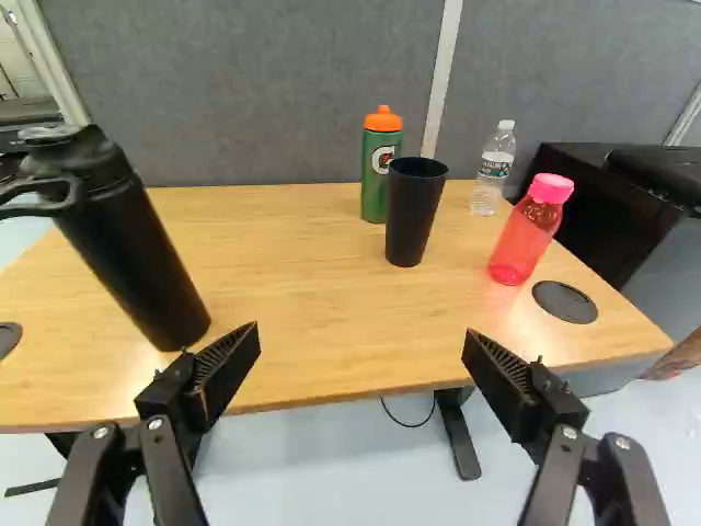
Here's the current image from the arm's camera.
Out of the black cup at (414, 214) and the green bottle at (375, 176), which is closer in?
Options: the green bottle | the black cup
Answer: the black cup
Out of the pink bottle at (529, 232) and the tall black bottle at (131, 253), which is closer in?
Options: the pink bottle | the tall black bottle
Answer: the tall black bottle
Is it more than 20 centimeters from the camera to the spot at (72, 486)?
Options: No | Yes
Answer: No
